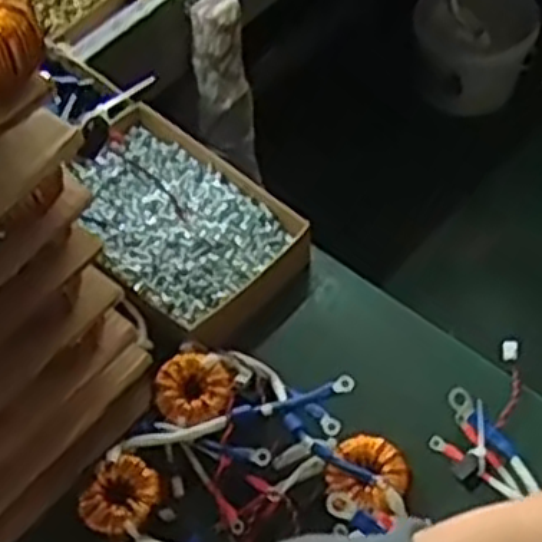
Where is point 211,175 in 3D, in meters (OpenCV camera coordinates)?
(-0.050, -0.079, 0.782)

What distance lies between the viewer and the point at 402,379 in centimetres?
72.9

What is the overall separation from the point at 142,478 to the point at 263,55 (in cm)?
135.5

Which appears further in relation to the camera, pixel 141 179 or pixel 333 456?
pixel 141 179

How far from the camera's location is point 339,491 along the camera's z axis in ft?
2.064

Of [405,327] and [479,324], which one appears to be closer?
[405,327]

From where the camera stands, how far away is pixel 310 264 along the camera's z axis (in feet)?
2.551

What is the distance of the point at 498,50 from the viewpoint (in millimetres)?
1708

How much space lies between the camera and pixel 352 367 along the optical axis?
747mm

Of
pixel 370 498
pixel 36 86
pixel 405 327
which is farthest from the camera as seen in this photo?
pixel 405 327

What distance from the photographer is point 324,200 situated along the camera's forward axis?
1.934 m

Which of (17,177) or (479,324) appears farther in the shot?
(479,324)

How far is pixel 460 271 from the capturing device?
1.852m

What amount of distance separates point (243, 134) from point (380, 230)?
857mm

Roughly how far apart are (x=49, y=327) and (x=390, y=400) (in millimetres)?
281

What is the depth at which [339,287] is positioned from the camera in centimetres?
76.6

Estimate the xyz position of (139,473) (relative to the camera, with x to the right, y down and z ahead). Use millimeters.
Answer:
(-92, 142, 641)

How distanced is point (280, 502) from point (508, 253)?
49.12 inches

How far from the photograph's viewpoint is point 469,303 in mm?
1854

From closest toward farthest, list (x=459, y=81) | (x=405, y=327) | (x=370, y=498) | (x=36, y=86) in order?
(x=36, y=86) → (x=370, y=498) → (x=405, y=327) → (x=459, y=81)

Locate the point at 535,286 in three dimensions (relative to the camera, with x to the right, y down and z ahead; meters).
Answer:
(0.502, 0.029, 1.766)

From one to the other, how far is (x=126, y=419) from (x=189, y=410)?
0.052 metres

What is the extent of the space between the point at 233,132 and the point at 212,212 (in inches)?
13.95
